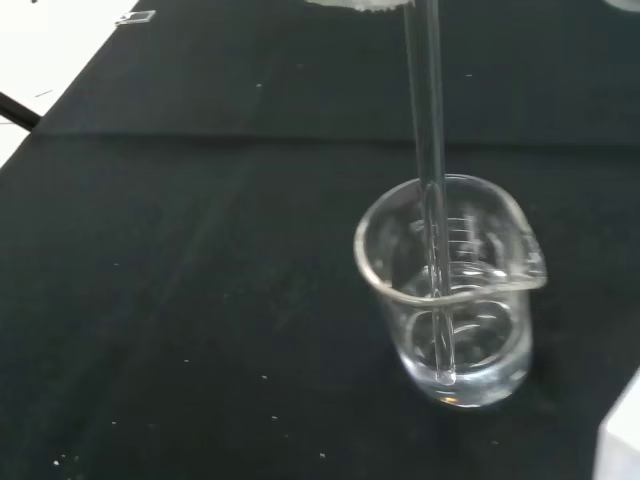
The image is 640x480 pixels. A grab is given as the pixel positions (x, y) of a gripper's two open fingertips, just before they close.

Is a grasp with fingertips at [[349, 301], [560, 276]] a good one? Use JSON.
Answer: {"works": true}

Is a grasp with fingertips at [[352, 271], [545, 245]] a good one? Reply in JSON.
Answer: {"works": true}

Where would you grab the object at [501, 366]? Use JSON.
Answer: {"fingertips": [[359, 320], [552, 285]]}

